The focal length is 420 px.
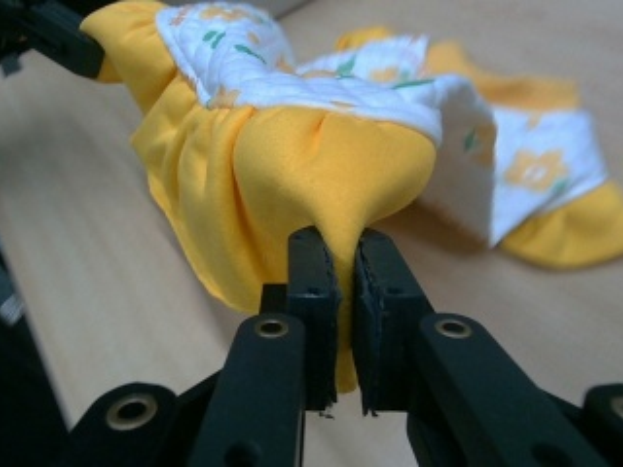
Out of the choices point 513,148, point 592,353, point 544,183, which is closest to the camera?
point 592,353

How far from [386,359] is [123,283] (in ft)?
0.75

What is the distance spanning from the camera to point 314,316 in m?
0.08

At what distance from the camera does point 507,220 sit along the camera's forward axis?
0.22 meters

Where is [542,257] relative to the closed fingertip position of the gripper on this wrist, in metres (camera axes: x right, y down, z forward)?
(0.111, 0.004, 0.104)

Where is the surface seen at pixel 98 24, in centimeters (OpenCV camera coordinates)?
(-11.3, -11.1, 22.0)

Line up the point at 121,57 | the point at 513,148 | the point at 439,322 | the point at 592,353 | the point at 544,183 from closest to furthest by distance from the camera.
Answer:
the point at 439,322 < the point at 592,353 < the point at 121,57 < the point at 544,183 < the point at 513,148

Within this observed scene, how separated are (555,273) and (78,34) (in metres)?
0.28

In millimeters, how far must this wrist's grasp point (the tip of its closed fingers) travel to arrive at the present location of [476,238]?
144

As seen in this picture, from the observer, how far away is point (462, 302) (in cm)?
21.4

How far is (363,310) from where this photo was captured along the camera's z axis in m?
0.09

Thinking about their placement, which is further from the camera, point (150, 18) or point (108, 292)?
point (108, 292)

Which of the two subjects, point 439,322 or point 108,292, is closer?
point 439,322

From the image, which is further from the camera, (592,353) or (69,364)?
(69,364)

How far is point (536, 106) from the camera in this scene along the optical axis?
0.27m

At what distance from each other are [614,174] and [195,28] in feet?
0.78

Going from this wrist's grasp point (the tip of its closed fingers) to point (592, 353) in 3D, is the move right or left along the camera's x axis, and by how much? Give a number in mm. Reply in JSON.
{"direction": "right", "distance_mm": 118}

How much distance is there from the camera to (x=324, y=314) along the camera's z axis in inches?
3.03

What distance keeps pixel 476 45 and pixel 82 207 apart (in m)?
0.33

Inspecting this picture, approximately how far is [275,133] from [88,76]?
0.18m

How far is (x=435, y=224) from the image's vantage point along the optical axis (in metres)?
0.24

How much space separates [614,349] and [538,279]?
43 millimetres

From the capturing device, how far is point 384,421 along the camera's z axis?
7.45 inches

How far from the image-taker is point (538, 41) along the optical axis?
1.067 feet

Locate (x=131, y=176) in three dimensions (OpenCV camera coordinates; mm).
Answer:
(-141, -45, 325)

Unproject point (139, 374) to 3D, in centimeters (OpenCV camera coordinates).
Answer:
(-9.2, 7.5, 22.1)

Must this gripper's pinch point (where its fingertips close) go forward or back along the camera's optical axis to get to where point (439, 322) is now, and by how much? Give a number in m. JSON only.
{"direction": "back", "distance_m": 0.040}
